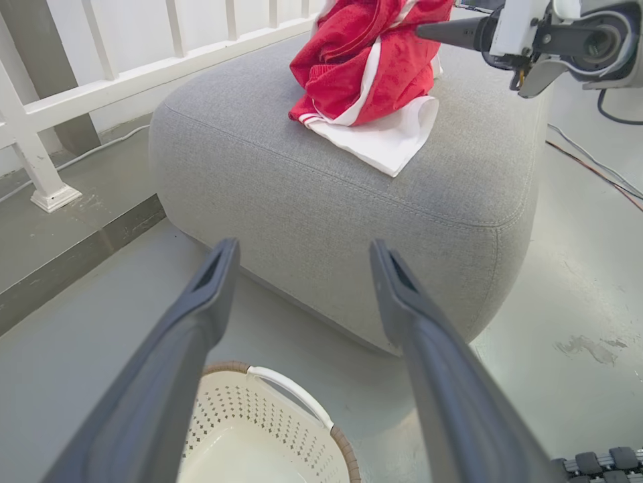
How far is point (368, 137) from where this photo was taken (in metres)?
0.38

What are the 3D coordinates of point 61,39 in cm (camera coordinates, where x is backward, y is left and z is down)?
(-65.4, 58.8, -46.0)

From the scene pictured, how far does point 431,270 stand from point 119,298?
0.54 meters

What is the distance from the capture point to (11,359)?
0.47 m

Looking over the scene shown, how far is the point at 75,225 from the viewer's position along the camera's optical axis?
0.58 m

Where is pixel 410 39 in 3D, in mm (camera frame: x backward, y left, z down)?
(-353, -98, -220)

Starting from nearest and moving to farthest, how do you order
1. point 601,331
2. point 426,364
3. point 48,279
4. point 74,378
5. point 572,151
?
point 426,364 < point 74,378 < point 48,279 < point 601,331 < point 572,151

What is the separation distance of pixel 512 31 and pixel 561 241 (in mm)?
779

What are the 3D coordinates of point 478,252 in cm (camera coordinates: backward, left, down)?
(-34.3, -15.9, 1.1)

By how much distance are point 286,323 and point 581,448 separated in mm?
489

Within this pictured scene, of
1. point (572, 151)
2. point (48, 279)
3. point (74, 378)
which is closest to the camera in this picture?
point (74, 378)

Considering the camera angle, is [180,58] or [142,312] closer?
[142,312]

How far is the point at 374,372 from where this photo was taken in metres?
0.55

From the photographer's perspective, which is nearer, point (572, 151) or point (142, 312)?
point (142, 312)

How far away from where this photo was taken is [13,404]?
0.43 m

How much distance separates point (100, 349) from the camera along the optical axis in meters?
0.50

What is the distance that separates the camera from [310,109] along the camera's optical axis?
14.99 inches

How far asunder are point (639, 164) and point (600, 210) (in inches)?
17.70

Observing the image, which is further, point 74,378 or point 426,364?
point 74,378

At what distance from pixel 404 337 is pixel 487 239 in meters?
0.30

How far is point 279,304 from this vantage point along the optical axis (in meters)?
0.60

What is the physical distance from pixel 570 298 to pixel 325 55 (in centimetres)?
70.5

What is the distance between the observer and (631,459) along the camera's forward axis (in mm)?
336
